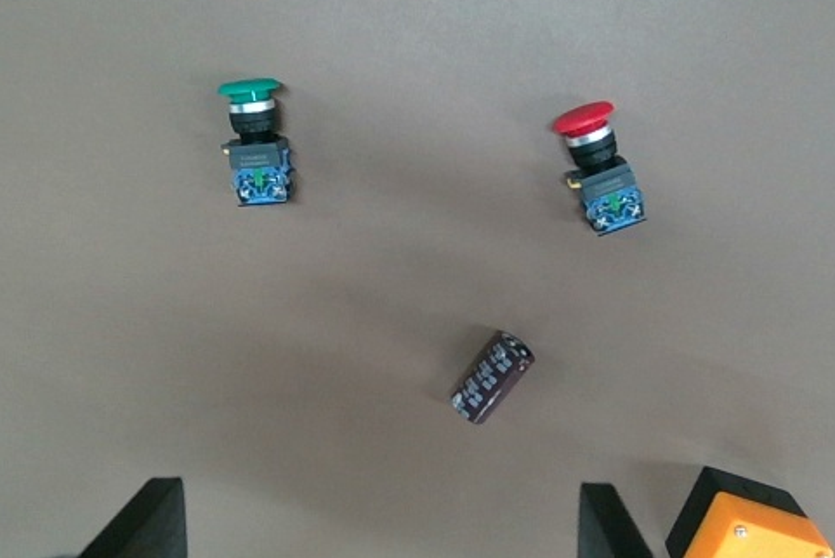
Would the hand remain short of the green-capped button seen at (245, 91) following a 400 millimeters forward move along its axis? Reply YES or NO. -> NO.
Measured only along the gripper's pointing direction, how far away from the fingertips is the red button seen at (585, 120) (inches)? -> 9.9
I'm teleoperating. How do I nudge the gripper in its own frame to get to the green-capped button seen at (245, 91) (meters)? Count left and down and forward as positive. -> (0.102, -0.131, 0.268)
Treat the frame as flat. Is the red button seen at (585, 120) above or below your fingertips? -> Above.
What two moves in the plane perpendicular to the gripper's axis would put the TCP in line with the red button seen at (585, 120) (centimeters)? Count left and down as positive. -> (-10.5, -11.1)
